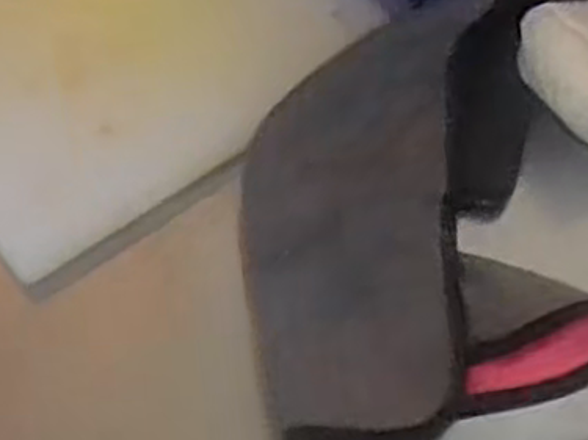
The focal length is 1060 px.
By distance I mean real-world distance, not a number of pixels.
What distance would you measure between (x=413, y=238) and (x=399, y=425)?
93mm

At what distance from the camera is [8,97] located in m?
0.549

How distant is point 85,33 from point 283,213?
0.164 metres

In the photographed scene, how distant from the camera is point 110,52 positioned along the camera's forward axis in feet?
1.895

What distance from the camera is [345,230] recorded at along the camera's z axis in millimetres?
513

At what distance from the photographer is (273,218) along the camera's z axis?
51.0 centimetres

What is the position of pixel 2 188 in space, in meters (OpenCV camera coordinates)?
(-0.148, -0.016, 0.523)

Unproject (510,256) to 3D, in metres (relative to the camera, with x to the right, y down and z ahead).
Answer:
(0.115, 0.020, 0.598)

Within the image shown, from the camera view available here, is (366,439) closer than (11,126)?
Yes

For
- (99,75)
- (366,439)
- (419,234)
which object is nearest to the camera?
(366,439)

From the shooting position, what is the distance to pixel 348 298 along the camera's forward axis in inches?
19.60

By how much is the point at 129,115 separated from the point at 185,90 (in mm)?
34

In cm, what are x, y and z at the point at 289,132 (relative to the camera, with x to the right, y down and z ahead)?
(-0.4, -4.3, 52.9)

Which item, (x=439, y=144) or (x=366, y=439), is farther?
(x=439, y=144)

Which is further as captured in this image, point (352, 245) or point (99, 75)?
point (99, 75)

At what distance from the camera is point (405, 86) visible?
0.542 metres

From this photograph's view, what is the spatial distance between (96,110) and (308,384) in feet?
0.626

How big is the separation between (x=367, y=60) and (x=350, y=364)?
0.158 meters

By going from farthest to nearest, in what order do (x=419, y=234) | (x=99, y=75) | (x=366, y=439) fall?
(x=99, y=75), (x=419, y=234), (x=366, y=439)

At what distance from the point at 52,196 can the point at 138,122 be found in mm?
64

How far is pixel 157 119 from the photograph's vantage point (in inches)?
22.11

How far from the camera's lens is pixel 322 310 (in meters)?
0.493

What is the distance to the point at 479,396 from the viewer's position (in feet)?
1.596
